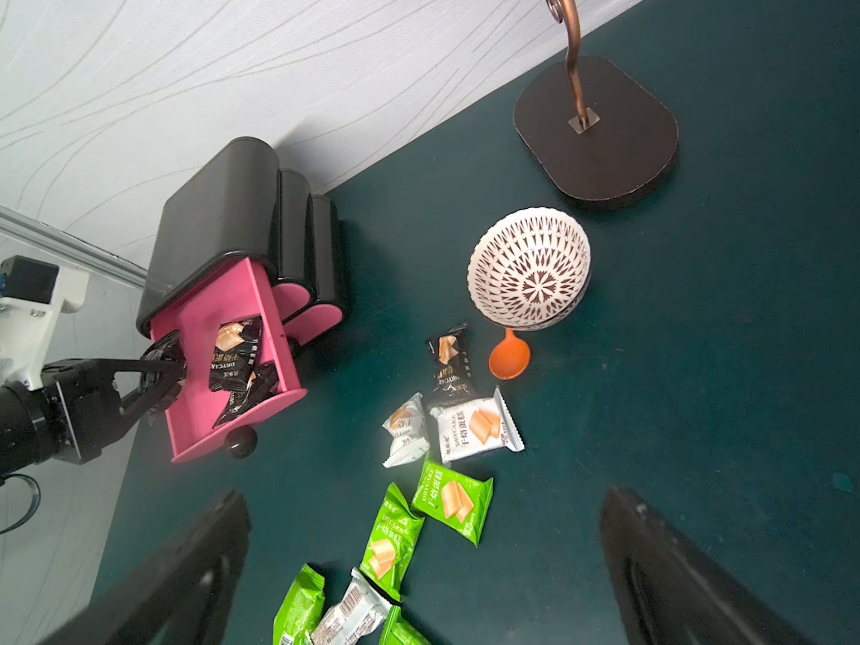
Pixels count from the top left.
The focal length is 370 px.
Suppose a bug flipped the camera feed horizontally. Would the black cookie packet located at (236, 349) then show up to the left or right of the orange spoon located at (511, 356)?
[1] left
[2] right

[2] right

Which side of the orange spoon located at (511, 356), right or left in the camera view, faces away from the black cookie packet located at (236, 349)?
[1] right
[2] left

[1] right

